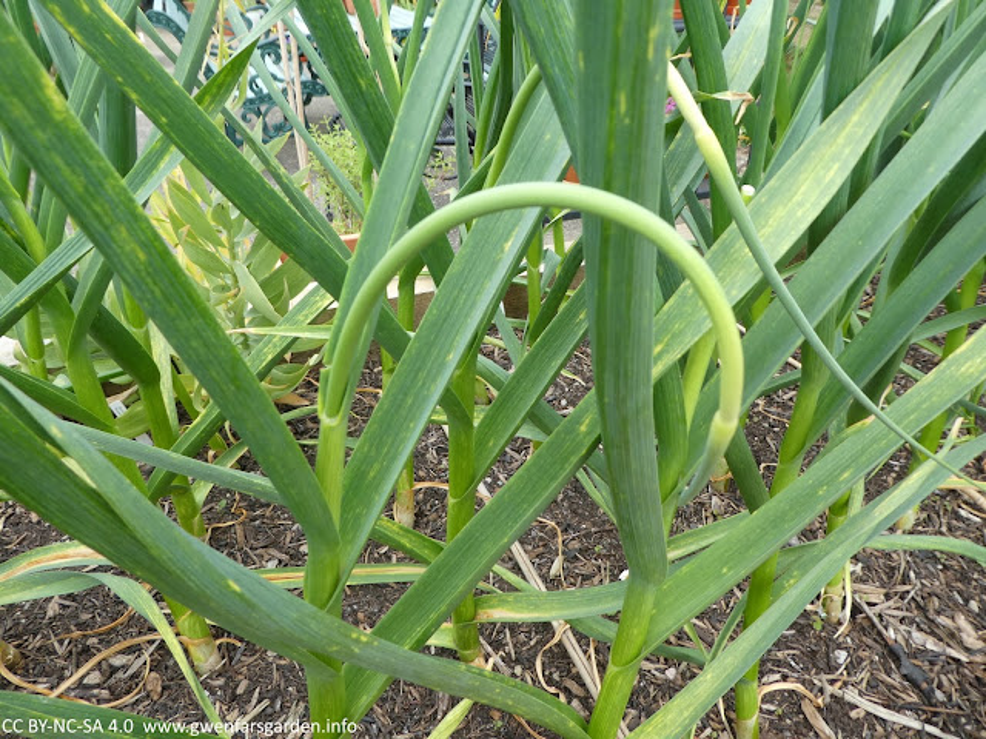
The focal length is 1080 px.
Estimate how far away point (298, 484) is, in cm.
64.9
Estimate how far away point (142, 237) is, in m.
0.574
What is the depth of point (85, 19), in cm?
61.7
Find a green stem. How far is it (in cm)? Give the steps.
Position in the image: (556, 200)
Opposite edges: (378, 265), (729, 305)
Span in pixels = √((729 - 378)² + (305 - 265)²) = 353 px
Physical span ≈ 15.0 cm
Depth = focal length · physical span / span in pixels = 1080 · 15.0 / 353 = 45.9 cm
